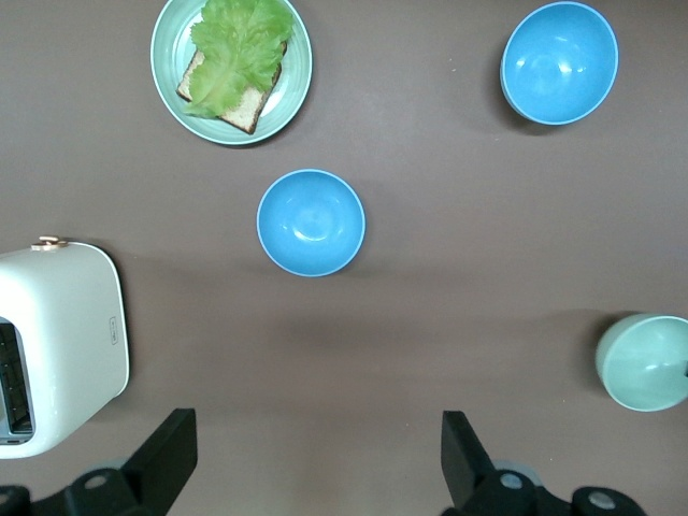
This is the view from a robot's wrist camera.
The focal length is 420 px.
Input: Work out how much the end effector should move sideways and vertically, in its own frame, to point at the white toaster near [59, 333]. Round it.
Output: 31 centimeters to the left / 4 centimeters down.
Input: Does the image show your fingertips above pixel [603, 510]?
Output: Yes.
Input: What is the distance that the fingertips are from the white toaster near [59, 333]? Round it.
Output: 43 centimeters.
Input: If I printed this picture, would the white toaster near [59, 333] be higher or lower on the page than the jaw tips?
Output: Higher.
